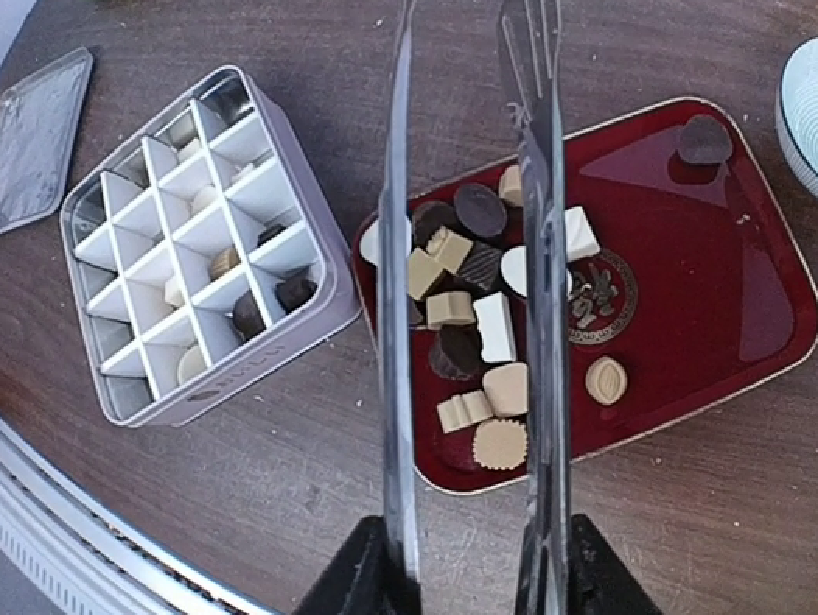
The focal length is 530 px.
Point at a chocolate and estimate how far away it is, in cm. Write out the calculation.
Pixel: (481, 212)
Edge pixels: (456, 211), (506, 211)
Span in the image = 506 - 456 = 50 px
Real span ≈ 2.8 cm
Depth = focal length · real span / span in the image = 530 · 2.8 / 50 = 29.7 cm
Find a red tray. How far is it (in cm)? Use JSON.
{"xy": [713, 315], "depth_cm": 27.2}
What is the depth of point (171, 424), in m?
0.304
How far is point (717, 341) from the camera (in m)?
0.267
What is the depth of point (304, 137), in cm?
34.9
